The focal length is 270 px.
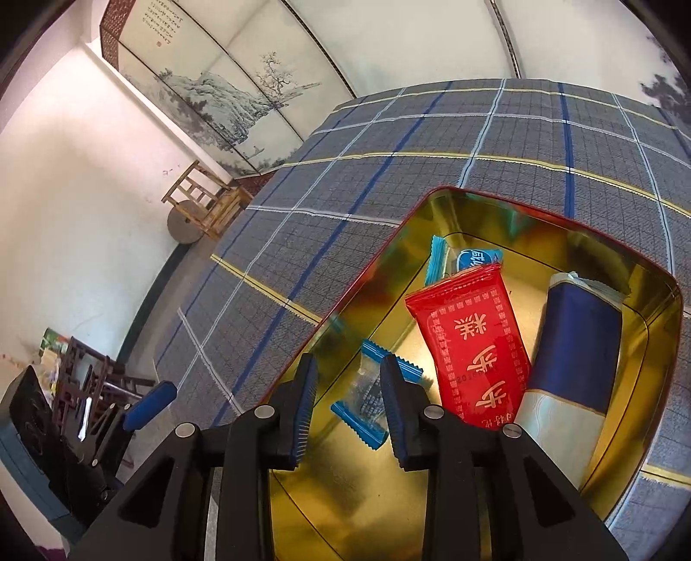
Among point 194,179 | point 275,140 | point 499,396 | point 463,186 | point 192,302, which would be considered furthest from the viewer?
point 194,179

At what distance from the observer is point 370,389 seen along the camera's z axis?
14.8 centimetres

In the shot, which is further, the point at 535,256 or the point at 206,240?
the point at 206,240

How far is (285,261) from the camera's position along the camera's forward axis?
0.288 m

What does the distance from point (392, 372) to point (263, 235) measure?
30.5 centimetres

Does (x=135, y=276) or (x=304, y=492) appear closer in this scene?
(x=304, y=492)

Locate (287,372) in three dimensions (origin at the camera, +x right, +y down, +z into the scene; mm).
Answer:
(-34, 45, 144)

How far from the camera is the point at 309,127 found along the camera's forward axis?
0.974 metres

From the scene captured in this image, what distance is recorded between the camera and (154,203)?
2159 millimetres

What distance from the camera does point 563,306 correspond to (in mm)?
104

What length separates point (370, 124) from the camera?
0.386m

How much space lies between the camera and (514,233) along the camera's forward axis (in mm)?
143

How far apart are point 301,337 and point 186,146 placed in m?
3.014

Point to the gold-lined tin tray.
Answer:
(648,432)

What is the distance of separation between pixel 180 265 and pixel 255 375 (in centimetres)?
296.4

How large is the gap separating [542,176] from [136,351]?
131.22 inches

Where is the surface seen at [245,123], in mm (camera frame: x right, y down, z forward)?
(-524, -879, 1103)

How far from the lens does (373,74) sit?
0.558m
